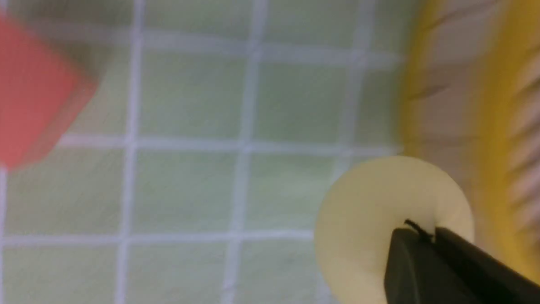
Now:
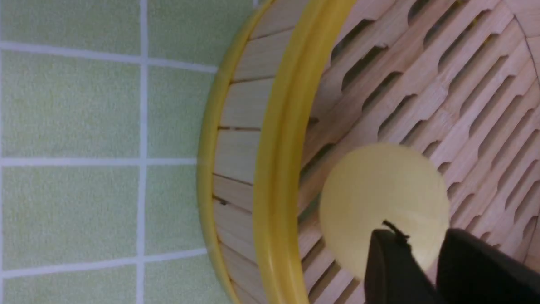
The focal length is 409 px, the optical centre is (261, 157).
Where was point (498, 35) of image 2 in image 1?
out of view
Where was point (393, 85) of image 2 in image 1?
out of view
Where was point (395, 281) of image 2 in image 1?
on the gripper
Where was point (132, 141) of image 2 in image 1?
[350, 38]
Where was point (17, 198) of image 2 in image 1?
[265, 79]
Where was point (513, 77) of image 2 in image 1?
out of view
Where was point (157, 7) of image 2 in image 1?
out of view
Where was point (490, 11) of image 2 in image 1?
out of view
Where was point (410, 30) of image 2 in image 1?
out of view
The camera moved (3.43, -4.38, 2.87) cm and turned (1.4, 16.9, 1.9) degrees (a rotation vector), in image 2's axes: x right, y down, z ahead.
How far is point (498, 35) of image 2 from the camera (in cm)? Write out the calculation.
Match in image 1: out of view, so can't triangulate
Estimated depth ≈ 23.3 cm
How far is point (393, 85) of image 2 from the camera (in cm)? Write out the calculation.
Match in image 1: out of view, so can't triangulate
Estimated depth ≈ 19.8 cm
